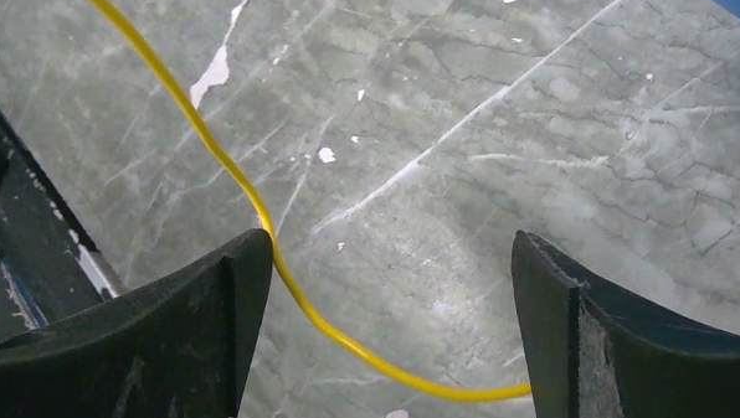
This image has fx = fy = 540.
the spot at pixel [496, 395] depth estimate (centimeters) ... 18.4
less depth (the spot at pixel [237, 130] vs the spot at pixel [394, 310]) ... spot at pixel [394, 310]
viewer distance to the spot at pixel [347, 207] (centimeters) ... 21.8
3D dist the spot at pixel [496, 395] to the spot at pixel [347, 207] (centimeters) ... 8.9
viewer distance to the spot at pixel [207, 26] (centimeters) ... 26.5
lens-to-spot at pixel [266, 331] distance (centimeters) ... 24.4
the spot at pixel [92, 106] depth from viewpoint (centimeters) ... 32.2
